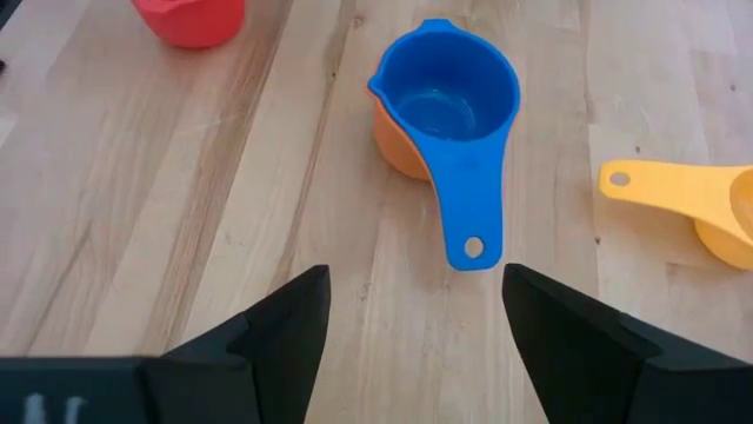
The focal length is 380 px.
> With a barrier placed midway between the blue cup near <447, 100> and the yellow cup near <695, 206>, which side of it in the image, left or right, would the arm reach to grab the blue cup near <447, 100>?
left
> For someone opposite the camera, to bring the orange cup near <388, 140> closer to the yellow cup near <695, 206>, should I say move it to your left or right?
left
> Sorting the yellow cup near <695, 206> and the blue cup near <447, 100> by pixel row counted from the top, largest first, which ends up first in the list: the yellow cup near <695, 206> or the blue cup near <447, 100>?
the yellow cup
